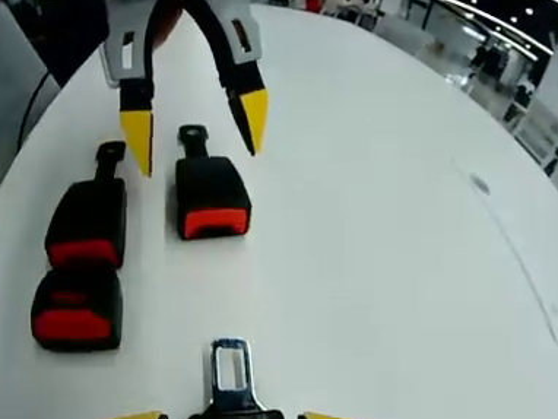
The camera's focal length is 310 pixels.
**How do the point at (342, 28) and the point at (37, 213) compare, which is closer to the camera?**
The point at (37, 213)

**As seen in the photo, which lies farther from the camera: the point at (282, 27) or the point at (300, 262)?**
The point at (282, 27)

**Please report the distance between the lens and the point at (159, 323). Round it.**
0.16 metres

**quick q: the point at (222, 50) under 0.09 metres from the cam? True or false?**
False

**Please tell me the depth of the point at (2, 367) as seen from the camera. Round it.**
0.11 metres

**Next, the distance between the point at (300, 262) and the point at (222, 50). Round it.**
0.16 metres

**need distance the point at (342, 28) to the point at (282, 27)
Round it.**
0.50 metres

